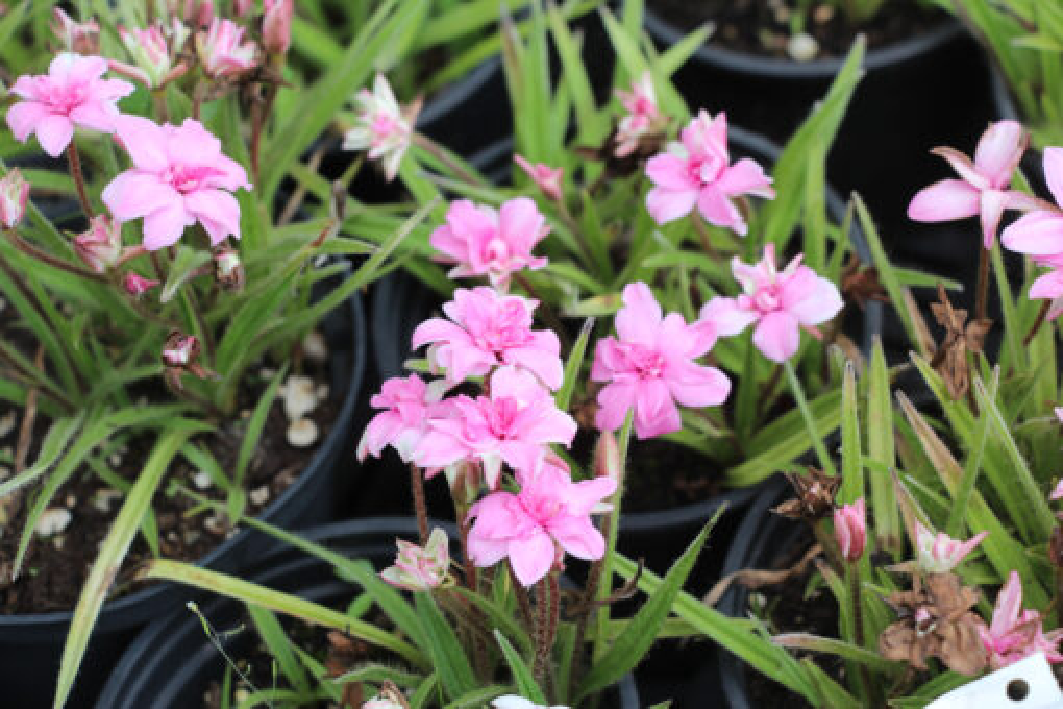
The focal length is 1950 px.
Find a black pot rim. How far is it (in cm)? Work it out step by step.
Location: (803, 69)
Edges: (653, 36), (957, 36)
Size in pixels = 957 − 653 = 304 px
Physical size ≈ 8.3 cm
Depth = focal length × physical size / size in pixels = 1950 × 8.3 / 304 = 53.2 cm
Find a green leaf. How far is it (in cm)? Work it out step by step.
Location: (280, 603)
Edges: (149, 561), (424, 657)
Size in pixels = √((424 − 149)² + (657 − 561)²) = 291 px
Physical size ≈ 5.8 cm
Depth = focal length × physical size / size in pixels = 1950 × 5.8 / 291 = 38.9 cm
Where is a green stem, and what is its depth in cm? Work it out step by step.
Location: (611, 543)
Edges: (592, 662), (628, 411)
Size in pixels = √((628 − 592)² + (662 − 411)²) = 254 px
Physical size ≈ 4.9 cm
Depth = focal length × physical size / size in pixels = 1950 × 4.9 / 254 = 37.6 cm
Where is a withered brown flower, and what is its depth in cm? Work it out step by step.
Location: (957, 345)
Edges: (941, 284), (959, 397)
Size in pixels = √((959 − 941)² + (397 − 284)²) = 114 px
Physical size ≈ 2.2 cm
Depth = focal length × physical size / size in pixels = 1950 × 2.2 / 114 = 37.6 cm
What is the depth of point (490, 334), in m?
0.344
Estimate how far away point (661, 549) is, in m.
0.435
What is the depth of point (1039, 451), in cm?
40.5
